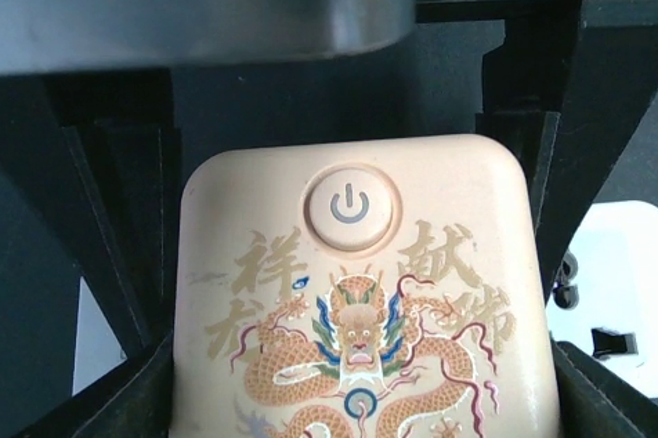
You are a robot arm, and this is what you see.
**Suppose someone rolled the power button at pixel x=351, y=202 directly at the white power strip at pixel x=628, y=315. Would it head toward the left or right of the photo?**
right

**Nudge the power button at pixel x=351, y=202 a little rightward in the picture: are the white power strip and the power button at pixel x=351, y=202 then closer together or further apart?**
closer together

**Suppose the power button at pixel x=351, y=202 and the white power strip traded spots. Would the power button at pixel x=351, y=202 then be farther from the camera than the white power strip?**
yes

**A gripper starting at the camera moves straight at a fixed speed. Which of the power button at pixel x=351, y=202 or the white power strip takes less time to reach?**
the power button

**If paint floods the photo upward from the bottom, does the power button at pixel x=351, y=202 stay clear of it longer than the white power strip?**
yes

